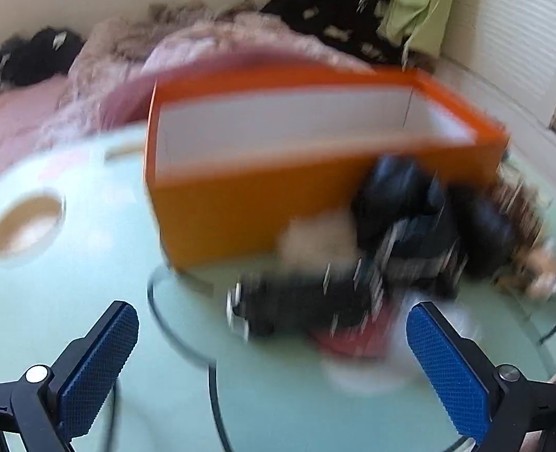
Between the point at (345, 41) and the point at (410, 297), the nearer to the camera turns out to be the point at (410, 297).
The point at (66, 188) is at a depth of 22 cm.
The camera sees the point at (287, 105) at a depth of 25 cm.
